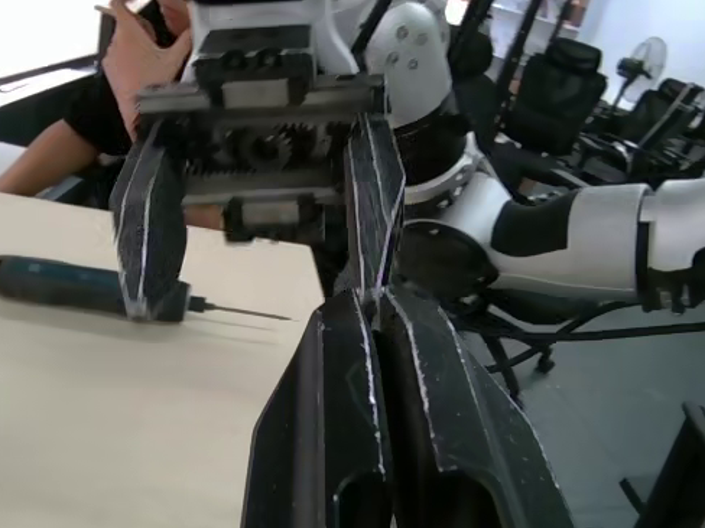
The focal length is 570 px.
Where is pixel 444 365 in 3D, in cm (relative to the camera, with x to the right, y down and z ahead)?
(1.1, 1.2, 7.0)

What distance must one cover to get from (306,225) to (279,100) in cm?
4.1

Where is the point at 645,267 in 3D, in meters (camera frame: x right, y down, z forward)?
(0.146, 0.002, 0.293)

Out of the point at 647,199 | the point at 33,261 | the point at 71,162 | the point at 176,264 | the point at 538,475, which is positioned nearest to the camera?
the point at 538,475

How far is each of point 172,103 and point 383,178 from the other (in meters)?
0.07

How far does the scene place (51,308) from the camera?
0.48 meters

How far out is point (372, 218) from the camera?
13.4cm

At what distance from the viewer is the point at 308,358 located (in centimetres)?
7.2

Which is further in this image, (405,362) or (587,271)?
(587,271)

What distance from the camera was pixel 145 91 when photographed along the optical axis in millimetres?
169

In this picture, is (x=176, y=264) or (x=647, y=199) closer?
(x=176, y=264)

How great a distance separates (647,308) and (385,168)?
0.714ft

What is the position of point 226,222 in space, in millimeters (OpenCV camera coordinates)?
(-42, -14, 188)

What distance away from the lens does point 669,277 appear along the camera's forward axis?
28.8cm

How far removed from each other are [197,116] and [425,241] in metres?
0.18

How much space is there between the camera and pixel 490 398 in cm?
6.7

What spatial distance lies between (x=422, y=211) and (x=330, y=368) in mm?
263

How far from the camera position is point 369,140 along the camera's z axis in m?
0.16

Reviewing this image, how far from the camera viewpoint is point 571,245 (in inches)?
12.12

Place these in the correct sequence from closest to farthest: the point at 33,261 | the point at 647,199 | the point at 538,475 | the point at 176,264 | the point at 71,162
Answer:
the point at 538,475 < the point at 176,264 < the point at 647,199 < the point at 33,261 < the point at 71,162

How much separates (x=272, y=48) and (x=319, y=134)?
0.03 meters

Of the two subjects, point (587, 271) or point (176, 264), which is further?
point (587, 271)

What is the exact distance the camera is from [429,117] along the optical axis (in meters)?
0.29
